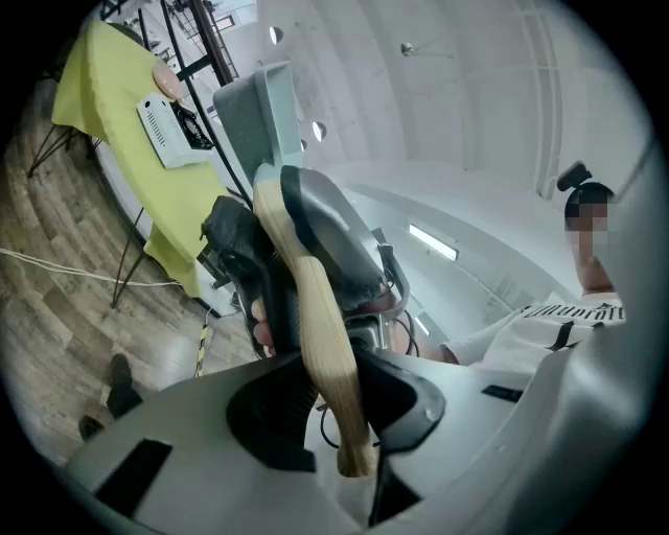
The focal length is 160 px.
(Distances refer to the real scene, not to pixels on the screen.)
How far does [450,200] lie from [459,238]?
455mm

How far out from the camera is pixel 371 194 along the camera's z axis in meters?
2.36

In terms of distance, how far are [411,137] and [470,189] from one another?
6.991 feet

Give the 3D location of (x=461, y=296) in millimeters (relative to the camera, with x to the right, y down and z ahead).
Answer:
(2427, 567, 2513)

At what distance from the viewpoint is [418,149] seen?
2.55 m

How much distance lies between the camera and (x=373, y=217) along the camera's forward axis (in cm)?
447.5

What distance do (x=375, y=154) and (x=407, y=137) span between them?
1.33 m

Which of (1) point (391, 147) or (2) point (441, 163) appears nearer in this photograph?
(2) point (441, 163)

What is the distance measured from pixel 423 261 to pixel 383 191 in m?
2.09

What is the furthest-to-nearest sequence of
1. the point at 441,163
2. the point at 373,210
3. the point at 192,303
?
the point at 373,210, the point at 441,163, the point at 192,303

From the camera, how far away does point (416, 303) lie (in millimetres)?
2864

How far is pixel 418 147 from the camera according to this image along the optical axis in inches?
99.38

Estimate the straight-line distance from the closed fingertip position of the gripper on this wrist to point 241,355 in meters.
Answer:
1.66

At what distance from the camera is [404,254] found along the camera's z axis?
3725 millimetres

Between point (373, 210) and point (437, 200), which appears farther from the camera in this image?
point (373, 210)

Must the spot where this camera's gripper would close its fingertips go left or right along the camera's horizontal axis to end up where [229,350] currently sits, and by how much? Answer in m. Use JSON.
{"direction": "left", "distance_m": 0.945}

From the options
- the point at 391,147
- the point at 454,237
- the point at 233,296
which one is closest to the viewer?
the point at 454,237

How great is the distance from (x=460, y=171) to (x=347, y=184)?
82.70 inches

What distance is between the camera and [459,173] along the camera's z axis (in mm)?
1727

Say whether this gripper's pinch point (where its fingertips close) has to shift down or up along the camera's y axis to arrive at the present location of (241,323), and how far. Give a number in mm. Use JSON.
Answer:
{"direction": "down", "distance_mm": 564}

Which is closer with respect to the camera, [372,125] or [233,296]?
[233,296]

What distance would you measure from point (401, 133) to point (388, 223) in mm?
2318

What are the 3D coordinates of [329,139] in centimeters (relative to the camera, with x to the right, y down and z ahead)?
(-18.1, -502.7, 523.3)

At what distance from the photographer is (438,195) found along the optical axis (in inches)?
56.16

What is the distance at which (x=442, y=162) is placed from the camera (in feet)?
7.28

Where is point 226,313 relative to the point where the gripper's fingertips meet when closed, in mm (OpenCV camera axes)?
(-1017, 391, 1165)

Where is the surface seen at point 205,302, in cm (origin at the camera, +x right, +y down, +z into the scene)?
(-109.8, 30.6, 110.8)
